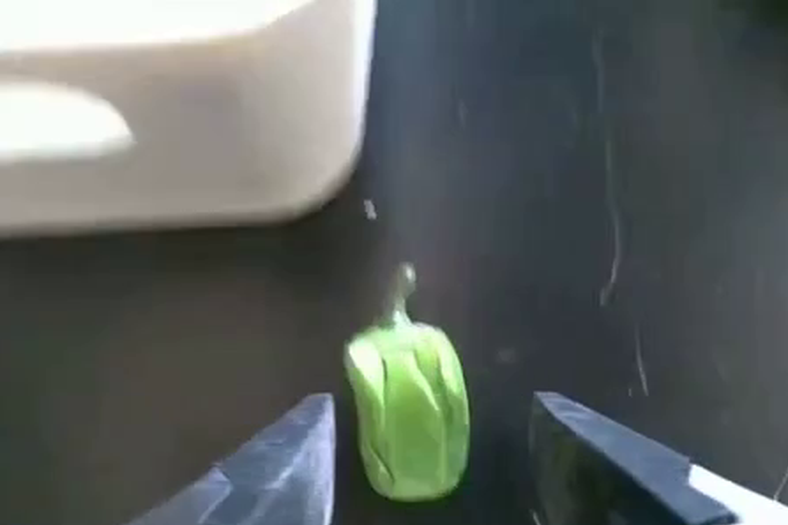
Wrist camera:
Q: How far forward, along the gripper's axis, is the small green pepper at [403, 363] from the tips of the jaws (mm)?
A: 8 millimetres
